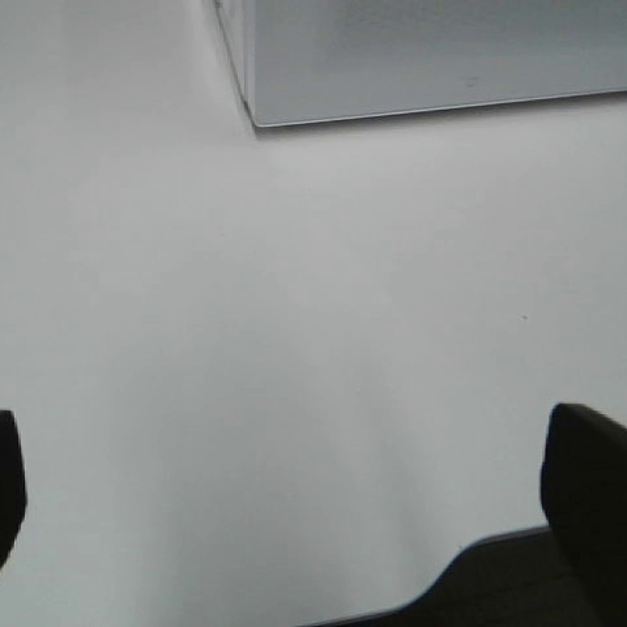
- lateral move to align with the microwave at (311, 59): 1 inch right
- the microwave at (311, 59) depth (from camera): 18 inches
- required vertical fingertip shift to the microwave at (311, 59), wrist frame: 2 inches up
